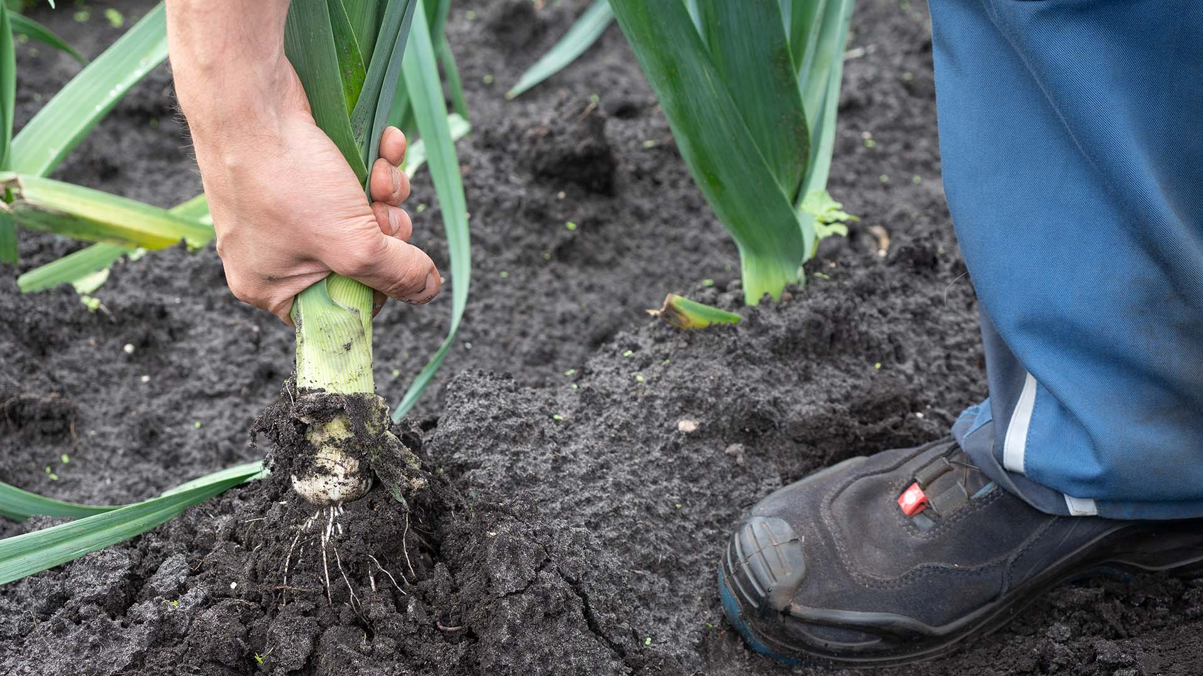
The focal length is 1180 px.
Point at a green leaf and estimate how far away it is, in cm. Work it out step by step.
Location: (99, 256)
Edges: (22, 290), (207, 208)
Apparent size = √((207 − 22)² + (290 − 208)²) = 202 px
Physical size ≈ 12.4 cm
Depth = focal length × physical size / apparent size = 1180 × 12.4 / 202 = 72.4 cm
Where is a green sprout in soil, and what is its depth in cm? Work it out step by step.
Location: (692, 314)
Edges: (647, 310), (740, 319)
Apparent size = √((740 − 647)² + (319 − 310)²) = 93 px
Physical size ≈ 4.9 cm
Depth = focal length × physical size / apparent size = 1180 × 4.9 / 93 = 62.2 cm
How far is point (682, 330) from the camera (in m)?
0.634
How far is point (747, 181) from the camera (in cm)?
59.5
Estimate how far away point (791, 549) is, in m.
0.527
